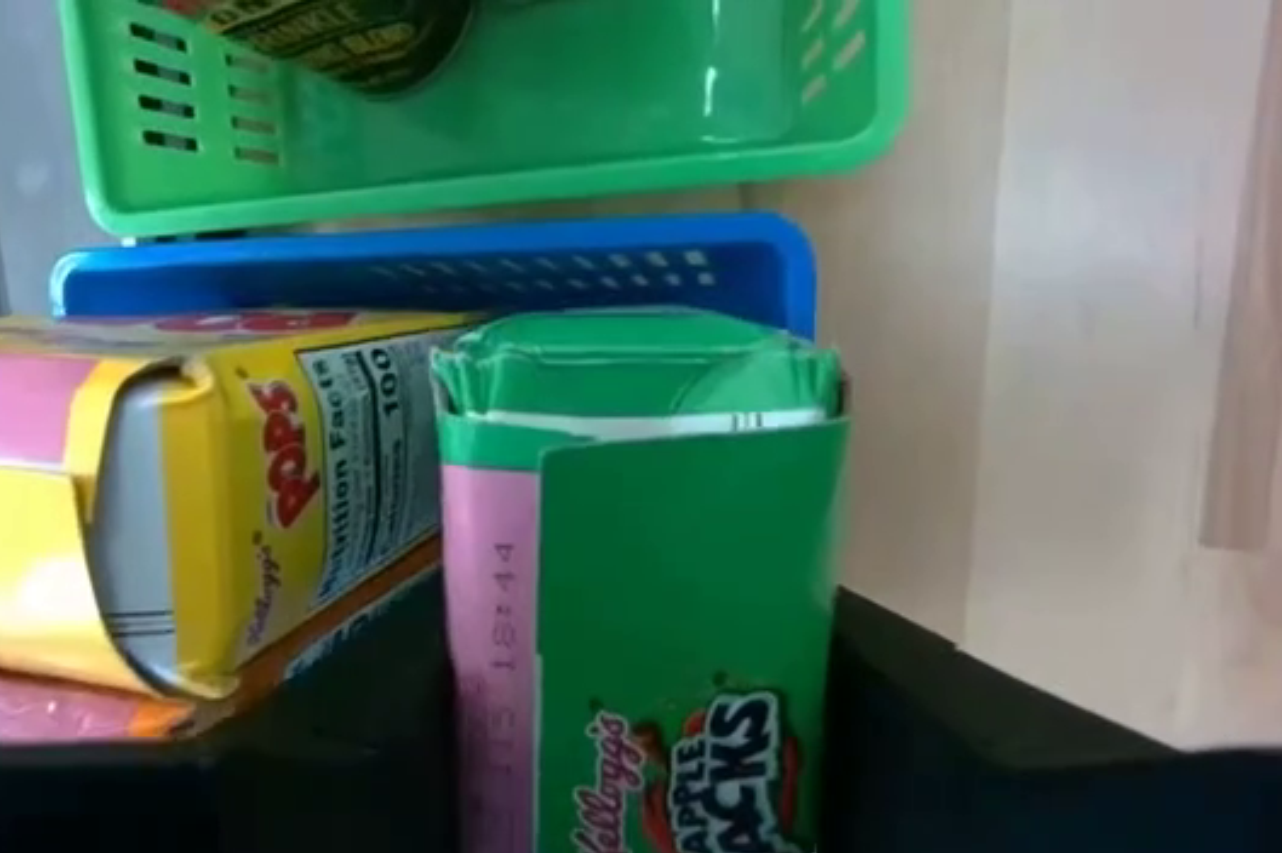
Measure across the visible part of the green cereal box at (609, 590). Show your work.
Real size ≈ 3.4 cm
Edges: (449, 590), (834, 590)
Size in the image = 834 - 449 = 385 px
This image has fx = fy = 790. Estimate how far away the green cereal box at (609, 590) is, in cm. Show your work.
Distance from the camera = focal length * real size / size in the image = 790 * 3.4 / 385 = 7.0 cm
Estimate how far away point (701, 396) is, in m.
0.064
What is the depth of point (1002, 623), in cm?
18.0
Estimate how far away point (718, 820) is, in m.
0.070
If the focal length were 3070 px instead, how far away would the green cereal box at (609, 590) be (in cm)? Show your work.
Distance from the camera = focal length * real size / size in the image = 3070 * 3.4 / 385 = 27.1 cm
